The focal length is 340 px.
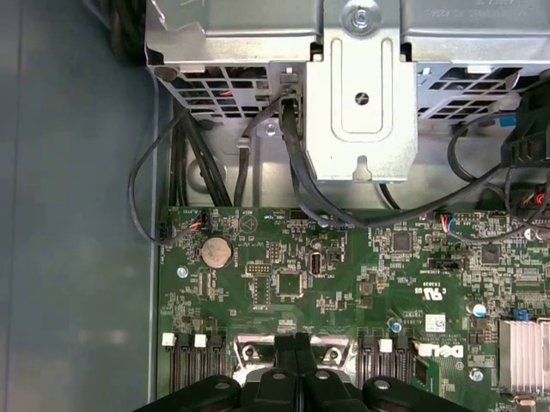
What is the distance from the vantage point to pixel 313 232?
0.747 ft

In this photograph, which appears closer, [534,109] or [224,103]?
[534,109]

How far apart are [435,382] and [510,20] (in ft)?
0.616

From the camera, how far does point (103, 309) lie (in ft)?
0.545

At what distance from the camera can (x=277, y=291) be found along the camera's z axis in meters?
0.227

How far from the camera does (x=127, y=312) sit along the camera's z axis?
7.56 inches

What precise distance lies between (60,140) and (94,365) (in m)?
0.104

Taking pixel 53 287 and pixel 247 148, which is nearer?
pixel 53 287

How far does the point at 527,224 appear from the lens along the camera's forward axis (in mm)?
217

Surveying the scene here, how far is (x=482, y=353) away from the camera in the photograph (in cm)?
22.1

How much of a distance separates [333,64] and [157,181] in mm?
139

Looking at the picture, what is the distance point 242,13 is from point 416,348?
0.209 m

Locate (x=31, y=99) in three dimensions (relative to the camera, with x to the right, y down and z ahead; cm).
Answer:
(-8.2, -3.8, 11.5)

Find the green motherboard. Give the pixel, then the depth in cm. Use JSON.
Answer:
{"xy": [344, 275], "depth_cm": 22.6}

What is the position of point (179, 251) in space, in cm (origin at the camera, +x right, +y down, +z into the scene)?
(-6.4, 2.9, 23.1)

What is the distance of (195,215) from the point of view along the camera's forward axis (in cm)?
23.1

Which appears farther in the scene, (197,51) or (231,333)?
(231,333)

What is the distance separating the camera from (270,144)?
0.805 feet
